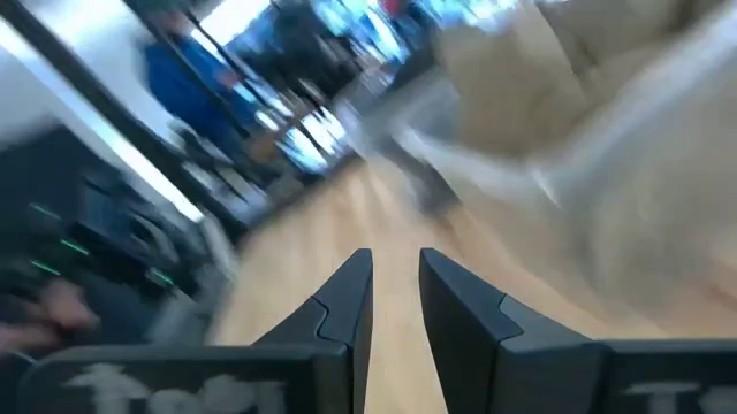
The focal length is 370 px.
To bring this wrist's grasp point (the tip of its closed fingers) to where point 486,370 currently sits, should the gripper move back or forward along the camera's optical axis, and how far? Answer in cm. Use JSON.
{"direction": "back", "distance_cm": 4.4}

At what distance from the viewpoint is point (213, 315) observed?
0.64 m

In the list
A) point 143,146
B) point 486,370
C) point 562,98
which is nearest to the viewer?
point 486,370

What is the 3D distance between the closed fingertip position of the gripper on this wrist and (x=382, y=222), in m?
0.43

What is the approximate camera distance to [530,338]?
6.0 cm

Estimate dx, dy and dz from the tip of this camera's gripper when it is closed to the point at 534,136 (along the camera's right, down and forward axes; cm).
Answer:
(9.9, -6.6, 13.6)

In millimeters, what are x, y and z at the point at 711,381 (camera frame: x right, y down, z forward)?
(33, 17, 36)

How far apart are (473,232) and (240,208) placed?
0.59 m

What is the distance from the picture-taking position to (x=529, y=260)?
1.091 ft

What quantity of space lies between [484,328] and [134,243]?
962 millimetres

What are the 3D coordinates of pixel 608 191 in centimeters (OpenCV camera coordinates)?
(12.6, -0.9, 19.5)

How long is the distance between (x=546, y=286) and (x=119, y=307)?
85.5 centimetres

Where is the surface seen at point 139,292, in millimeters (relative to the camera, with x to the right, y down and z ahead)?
(-524, 194, 852)

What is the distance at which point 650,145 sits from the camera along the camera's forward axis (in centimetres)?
18.5

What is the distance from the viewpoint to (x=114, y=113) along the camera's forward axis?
2.275 feet

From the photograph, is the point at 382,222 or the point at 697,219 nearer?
the point at 697,219

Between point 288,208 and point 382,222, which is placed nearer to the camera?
point 382,222

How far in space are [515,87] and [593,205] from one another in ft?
0.28

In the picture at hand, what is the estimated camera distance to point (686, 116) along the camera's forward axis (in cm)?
18.4

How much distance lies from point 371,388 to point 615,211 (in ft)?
0.79

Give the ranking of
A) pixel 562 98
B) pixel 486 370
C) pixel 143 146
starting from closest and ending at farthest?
1. pixel 486 370
2. pixel 562 98
3. pixel 143 146

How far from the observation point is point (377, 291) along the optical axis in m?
0.43

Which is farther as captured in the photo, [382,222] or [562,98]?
[382,222]

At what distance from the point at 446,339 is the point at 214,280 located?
2.528 feet

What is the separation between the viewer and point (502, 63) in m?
0.23

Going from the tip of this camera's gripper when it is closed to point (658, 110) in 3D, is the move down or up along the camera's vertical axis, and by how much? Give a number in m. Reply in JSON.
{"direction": "up", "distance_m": 0.064}

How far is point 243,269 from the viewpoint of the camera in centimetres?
71.8
